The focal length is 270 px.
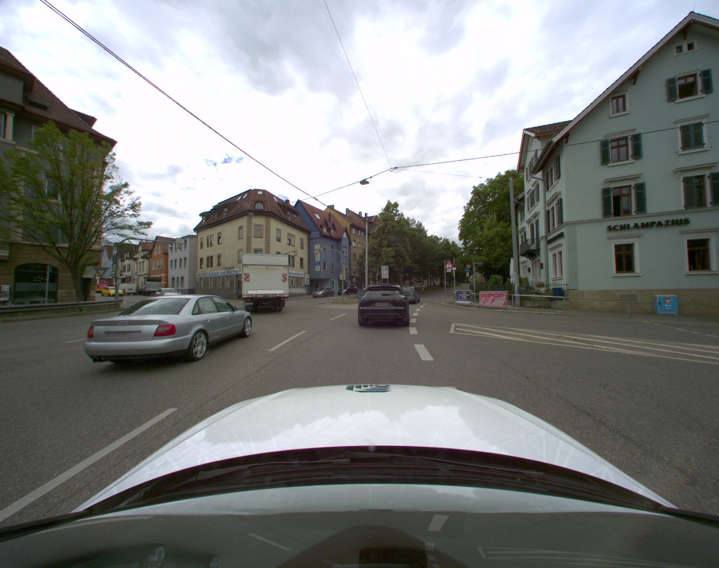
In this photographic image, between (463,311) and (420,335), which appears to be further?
(463,311)

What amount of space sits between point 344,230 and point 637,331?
4555 centimetres

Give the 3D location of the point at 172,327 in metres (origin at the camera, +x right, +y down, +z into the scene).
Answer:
(-3.51, 0.81, 4.90)

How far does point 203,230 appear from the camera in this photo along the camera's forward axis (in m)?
42.6

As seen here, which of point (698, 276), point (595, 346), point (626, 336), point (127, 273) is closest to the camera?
point (595, 346)

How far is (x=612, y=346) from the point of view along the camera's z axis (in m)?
6.72

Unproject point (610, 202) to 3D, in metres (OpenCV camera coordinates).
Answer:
(15.18, -4.86, 16.62)

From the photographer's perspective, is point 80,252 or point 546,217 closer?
point 80,252

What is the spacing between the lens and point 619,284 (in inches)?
644

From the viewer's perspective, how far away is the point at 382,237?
116 ft

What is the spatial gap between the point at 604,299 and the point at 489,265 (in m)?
22.6

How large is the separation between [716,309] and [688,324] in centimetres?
599

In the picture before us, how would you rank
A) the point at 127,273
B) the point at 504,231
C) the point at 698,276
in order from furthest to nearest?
the point at 127,273
the point at 504,231
the point at 698,276

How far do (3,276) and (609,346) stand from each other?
32.7 m

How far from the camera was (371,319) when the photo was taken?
948 centimetres

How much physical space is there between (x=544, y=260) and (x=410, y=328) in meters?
18.5

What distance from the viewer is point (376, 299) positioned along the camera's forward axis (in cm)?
938

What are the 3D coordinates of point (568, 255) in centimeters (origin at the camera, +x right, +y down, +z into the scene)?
(1336, -176, 1761)

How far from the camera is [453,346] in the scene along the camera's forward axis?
6.81 m

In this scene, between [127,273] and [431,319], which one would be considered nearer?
[431,319]

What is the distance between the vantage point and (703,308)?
14762 mm

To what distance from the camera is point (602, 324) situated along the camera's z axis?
11593mm

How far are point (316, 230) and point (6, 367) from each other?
1684 inches
